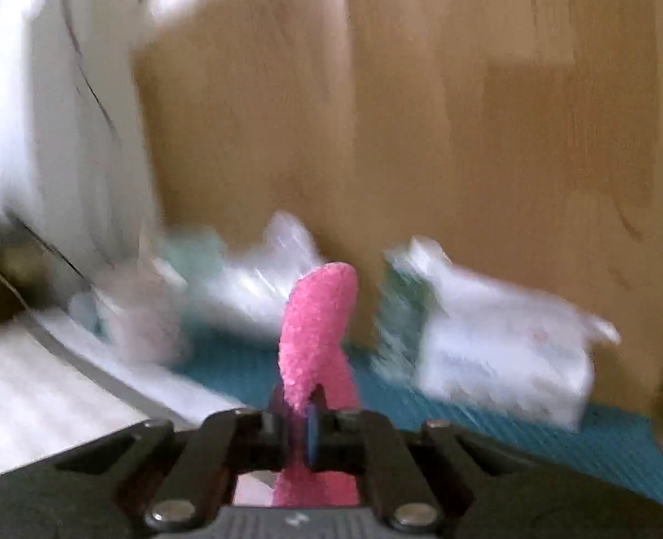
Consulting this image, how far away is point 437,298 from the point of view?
0.359 metres

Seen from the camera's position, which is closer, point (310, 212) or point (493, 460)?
point (493, 460)

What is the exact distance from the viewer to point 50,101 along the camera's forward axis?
507mm

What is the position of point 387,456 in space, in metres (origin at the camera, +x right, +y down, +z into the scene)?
(0.011, 0.035, 0.072)

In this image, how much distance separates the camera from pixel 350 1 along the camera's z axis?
38.7 centimetres

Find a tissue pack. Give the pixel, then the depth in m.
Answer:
(501, 346), 0.332 m

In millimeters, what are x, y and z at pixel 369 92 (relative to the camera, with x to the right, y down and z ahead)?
(45, -194, 420)

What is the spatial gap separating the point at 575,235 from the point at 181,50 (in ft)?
1.849

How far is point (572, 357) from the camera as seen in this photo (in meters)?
0.306

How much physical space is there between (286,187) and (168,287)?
0.213 metres

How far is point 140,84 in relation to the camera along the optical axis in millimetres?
575

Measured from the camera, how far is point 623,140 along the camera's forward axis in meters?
0.301

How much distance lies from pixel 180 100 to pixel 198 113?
45 millimetres

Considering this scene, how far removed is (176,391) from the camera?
337mm

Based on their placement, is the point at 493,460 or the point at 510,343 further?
the point at 510,343

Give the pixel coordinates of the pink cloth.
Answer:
(320, 329)

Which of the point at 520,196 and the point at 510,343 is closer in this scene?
the point at 510,343

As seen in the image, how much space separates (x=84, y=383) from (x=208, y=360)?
13.0cm

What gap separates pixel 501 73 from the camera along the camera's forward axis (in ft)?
1.126
